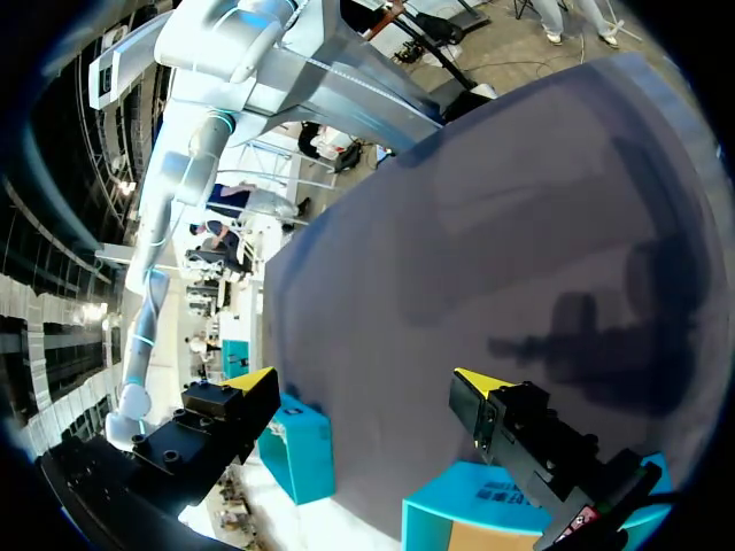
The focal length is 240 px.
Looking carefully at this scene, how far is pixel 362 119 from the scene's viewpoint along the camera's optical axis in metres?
0.70

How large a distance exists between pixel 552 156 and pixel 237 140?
864 mm

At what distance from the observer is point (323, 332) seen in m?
0.69

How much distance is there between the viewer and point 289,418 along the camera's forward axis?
0.59 m

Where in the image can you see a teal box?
(454, 511)

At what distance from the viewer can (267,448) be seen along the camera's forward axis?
2.505 feet

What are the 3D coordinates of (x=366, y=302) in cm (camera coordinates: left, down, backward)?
(-0.4, 4.9, -55.4)

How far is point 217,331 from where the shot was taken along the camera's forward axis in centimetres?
384.2

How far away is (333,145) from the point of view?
2.19 metres

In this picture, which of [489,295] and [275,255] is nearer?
[489,295]

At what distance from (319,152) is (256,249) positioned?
2.28m

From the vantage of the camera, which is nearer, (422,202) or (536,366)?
(536,366)

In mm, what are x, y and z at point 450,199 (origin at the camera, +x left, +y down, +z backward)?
(-156, -150, -408)

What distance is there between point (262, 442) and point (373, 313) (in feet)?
2.51

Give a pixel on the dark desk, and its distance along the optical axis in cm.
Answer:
(461, 218), 38.7 cm

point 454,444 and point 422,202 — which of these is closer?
point 454,444

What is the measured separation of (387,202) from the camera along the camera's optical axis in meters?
0.54

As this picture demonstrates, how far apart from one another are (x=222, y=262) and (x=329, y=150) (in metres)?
2.76

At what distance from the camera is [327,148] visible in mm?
2290
